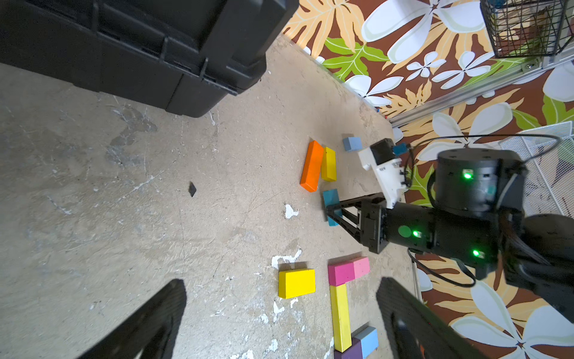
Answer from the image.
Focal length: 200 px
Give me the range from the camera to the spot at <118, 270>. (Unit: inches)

6.8 in

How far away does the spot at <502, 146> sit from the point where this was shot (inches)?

19.6 in

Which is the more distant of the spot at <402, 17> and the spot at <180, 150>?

the spot at <402, 17>

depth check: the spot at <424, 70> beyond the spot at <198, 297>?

yes

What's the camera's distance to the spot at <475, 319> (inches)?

22.5 in

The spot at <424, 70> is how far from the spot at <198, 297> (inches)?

28.6 in

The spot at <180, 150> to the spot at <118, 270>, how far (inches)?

4.7 in

